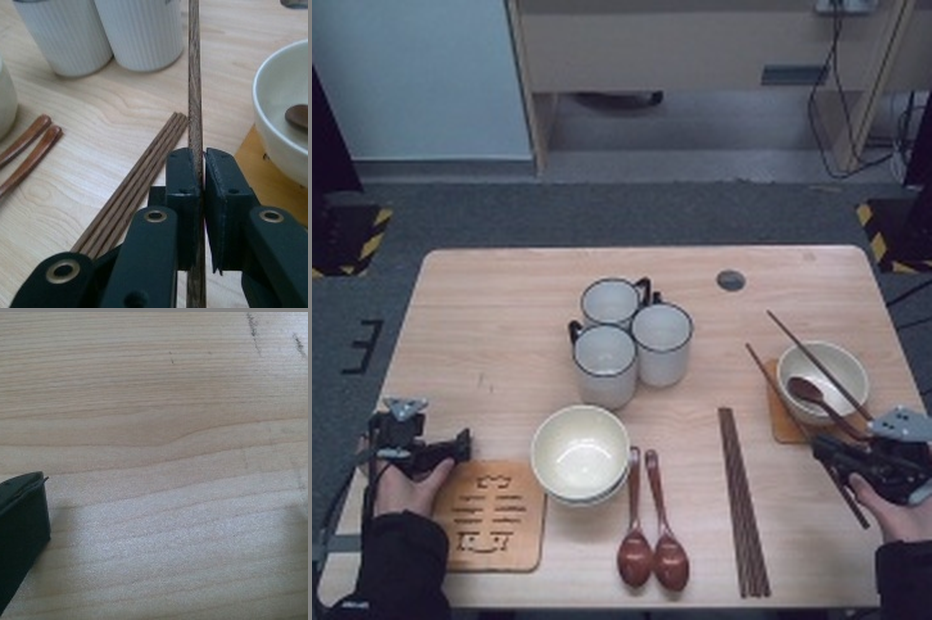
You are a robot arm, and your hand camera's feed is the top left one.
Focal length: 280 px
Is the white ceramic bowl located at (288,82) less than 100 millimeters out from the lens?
Nope.

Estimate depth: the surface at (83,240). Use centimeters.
21.3 centimeters.

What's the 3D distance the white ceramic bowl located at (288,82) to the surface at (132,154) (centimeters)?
14.5 centimeters.

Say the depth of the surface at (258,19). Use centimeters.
34.9 centimeters.

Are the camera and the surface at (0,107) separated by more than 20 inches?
Nope.

